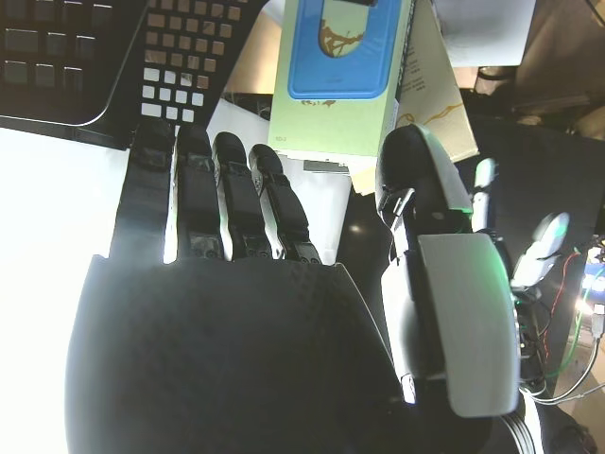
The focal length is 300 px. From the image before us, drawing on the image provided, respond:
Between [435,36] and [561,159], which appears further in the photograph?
[561,159]

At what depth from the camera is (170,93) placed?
11.84 inches

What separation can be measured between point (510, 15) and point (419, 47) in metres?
0.17

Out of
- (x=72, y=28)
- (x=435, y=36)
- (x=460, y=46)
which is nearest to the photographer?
(x=72, y=28)

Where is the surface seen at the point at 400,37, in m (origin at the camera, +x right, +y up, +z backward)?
(0.112, 0.238, -0.337)

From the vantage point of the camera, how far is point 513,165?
30.88 inches

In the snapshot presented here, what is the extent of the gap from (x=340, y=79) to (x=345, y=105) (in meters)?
0.03

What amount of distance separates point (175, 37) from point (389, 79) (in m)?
0.23

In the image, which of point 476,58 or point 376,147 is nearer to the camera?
point 376,147

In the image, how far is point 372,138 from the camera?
0.36m

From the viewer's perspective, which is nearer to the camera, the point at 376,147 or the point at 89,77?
the point at 89,77

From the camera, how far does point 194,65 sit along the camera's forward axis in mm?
295

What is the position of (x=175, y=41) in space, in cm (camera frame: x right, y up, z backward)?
(-12.6, 19.9, -28.5)

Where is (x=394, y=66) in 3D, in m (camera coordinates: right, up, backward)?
(0.106, 0.205, -0.341)

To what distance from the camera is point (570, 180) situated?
0.74 m

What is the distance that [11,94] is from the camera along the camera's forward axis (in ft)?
0.54

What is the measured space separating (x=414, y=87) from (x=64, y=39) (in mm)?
342

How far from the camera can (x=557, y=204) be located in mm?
756

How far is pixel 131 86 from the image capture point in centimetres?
28.5

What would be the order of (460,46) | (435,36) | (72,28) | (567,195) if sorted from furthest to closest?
(567,195)
(460,46)
(435,36)
(72,28)

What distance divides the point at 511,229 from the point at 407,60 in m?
0.64

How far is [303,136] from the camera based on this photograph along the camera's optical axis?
38.7 centimetres

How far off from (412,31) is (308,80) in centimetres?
13.9
